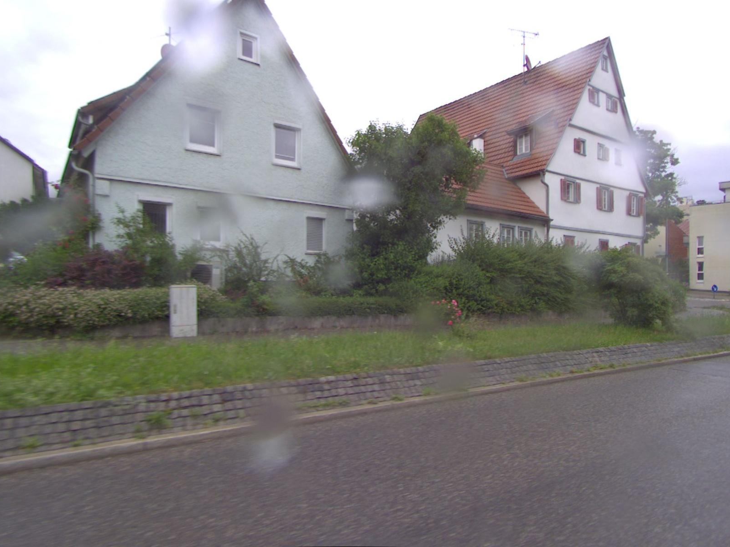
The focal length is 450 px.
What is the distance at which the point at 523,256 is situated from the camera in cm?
1385

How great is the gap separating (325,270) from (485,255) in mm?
4896

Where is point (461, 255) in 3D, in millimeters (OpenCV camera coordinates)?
(2913, -514, 13786)

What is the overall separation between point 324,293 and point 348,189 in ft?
10.1

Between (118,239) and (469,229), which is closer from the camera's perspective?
(118,239)

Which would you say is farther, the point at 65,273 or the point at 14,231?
the point at 14,231

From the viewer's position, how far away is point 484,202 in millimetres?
17443

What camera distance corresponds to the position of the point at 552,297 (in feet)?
50.2

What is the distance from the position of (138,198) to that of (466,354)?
27.2 feet

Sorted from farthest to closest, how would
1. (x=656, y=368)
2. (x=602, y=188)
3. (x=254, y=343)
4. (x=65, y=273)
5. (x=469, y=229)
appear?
1. (x=602, y=188)
2. (x=469, y=229)
3. (x=65, y=273)
4. (x=656, y=368)
5. (x=254, y=343)

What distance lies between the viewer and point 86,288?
27.0 ft

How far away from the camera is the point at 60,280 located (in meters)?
8.61

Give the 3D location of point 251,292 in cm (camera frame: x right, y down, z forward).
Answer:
(-252, 42, 990)

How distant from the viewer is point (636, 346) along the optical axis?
908 centimetres

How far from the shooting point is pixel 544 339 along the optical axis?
8145 mm

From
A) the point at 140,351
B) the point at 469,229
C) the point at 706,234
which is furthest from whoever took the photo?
the point at 706,234

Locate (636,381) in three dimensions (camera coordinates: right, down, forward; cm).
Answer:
(409, 158, 692)

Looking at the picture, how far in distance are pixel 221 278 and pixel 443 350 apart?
6410 mm

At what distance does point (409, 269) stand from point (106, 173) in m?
7.74

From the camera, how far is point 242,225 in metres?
11.9

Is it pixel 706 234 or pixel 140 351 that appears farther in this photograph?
pixel 706 234

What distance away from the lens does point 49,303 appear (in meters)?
7.87

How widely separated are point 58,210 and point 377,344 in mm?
9341
